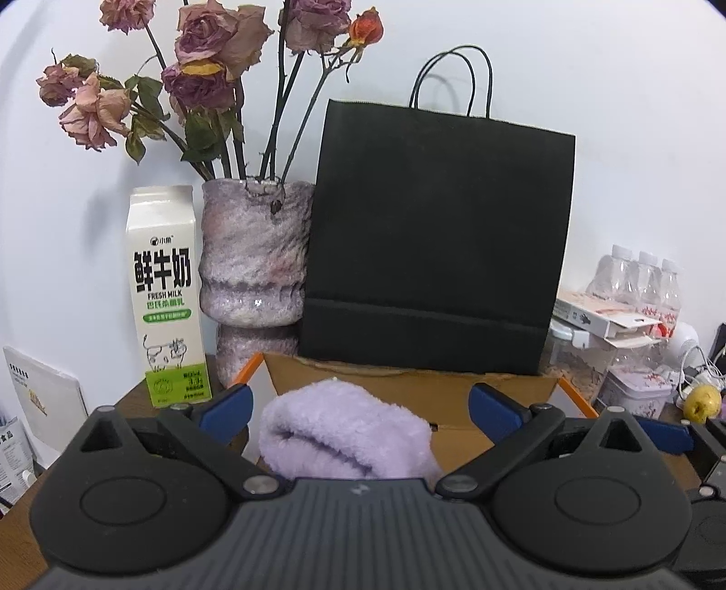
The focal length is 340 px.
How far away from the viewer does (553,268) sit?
29.0cm

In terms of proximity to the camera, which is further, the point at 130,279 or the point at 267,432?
the point at 130,279

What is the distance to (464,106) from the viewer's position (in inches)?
14.24

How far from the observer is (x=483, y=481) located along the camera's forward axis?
0.196 feet

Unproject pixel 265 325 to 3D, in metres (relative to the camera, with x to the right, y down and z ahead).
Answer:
(-0.095, 0.022, 0.325)

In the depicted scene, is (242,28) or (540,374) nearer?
(242,28)

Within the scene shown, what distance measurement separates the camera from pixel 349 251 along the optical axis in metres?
0.32

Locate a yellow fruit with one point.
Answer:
[703,401]

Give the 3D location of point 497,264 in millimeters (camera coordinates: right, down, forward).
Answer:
(128, -36, 302)

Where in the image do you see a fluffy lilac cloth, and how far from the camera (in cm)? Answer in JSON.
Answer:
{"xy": [350, 435], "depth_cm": 13.5}

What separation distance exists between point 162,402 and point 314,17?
0.39 m

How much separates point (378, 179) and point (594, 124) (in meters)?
0.35

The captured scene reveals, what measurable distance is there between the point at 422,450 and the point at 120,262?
542 mm

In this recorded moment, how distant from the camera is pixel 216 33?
0.17m

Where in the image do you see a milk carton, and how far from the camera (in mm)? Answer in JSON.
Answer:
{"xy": [164, 291], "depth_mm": 288}

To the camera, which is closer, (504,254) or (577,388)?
(504,254)

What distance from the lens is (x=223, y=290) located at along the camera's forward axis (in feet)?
1.03

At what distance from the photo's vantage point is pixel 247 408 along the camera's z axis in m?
0.13

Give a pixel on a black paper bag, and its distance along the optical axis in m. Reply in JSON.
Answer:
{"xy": [435, 235], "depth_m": 0.305}

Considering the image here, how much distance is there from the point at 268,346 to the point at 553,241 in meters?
0.30

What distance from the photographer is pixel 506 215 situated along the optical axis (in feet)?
0.94

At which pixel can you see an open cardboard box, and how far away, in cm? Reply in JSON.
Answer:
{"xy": [454, 390], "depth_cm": 32.6}
